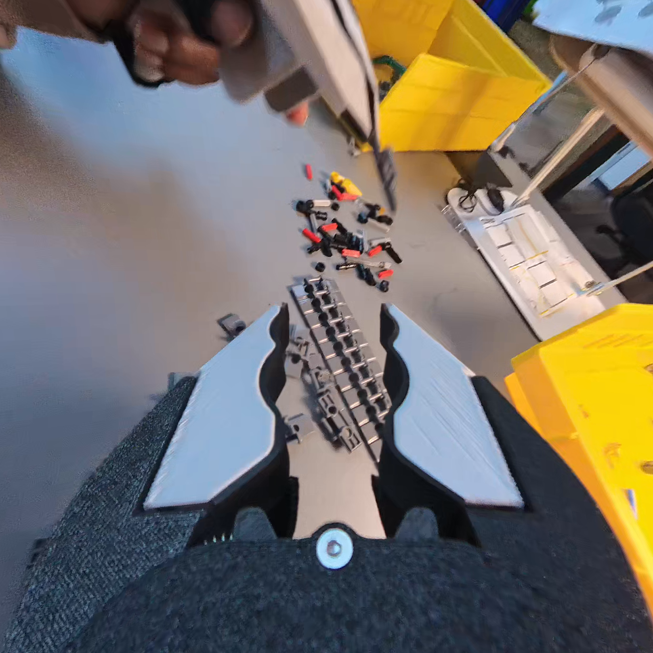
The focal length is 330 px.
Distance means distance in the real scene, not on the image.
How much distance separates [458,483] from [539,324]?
33.3cm

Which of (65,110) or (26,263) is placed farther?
(65,110)

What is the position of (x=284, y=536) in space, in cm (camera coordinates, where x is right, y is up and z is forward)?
(-2.0, -10.7, 16.1)

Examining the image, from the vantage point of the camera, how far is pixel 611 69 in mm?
253

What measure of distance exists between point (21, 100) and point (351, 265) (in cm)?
24.8

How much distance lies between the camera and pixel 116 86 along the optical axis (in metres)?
0.272

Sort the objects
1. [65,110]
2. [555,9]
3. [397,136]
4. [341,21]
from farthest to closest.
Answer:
[397,136] > [555,9] > [65,110] > [341,21]

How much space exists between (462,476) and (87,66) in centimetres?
37.6

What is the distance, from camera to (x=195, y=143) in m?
0.275

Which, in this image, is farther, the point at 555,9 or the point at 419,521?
the point at 555,9

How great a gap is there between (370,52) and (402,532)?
608 mm

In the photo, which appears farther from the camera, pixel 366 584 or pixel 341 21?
pixel 341 21

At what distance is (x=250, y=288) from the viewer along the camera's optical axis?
22.6cm

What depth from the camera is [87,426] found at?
156 mm

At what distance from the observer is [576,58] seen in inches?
10.88

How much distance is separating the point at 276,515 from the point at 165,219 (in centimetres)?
19.9

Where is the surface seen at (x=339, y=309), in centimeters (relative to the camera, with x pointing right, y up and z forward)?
(1.1, 1.1, 24.4)

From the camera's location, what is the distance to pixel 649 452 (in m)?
0.294

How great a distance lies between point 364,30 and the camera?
454mm

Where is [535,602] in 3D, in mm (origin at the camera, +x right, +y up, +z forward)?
(30, -39, 43)

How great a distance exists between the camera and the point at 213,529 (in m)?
0.062

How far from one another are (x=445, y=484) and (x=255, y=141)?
0.326m

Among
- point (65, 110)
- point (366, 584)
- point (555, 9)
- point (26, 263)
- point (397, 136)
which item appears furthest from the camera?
point (397, 136)
